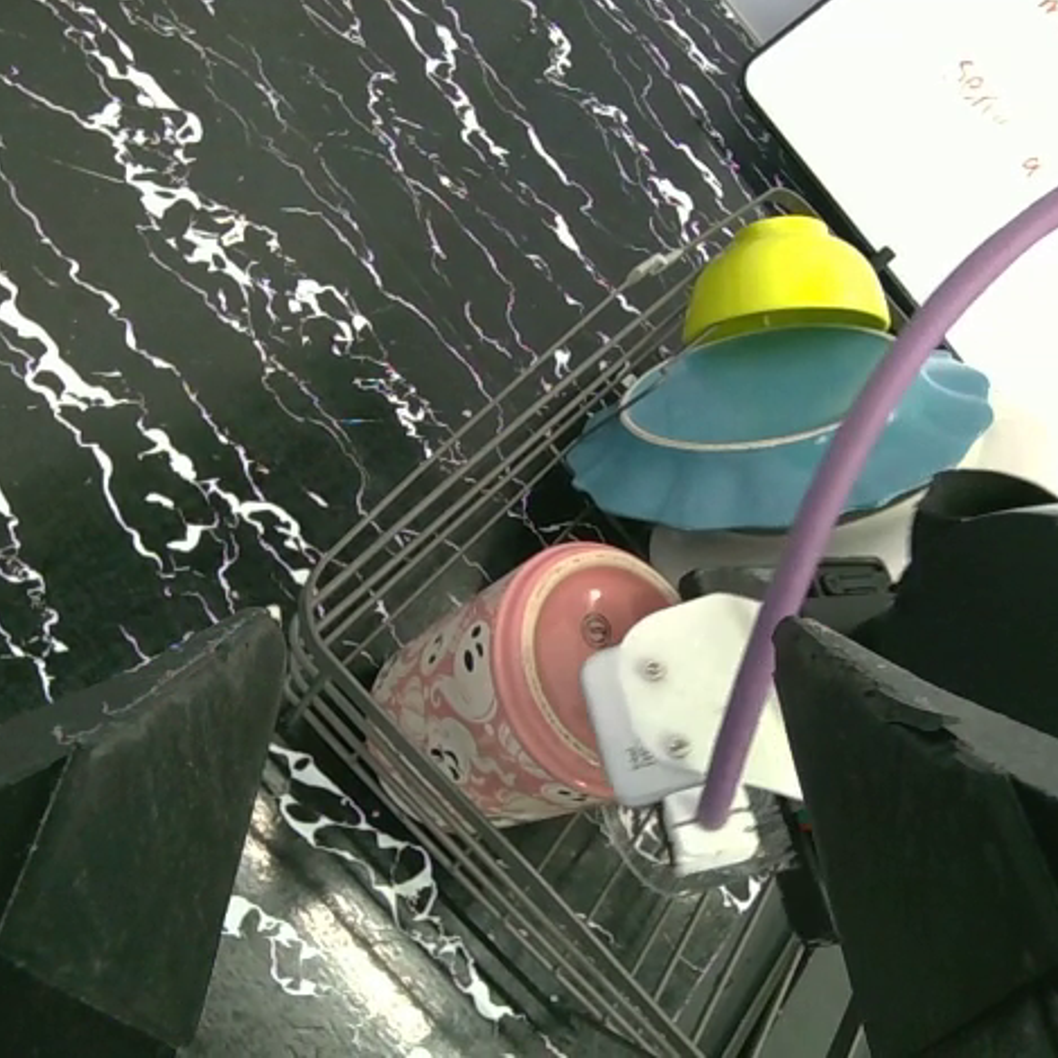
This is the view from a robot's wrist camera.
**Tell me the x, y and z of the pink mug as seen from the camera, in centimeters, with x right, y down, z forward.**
(-1.9, 5.2, 27.4)

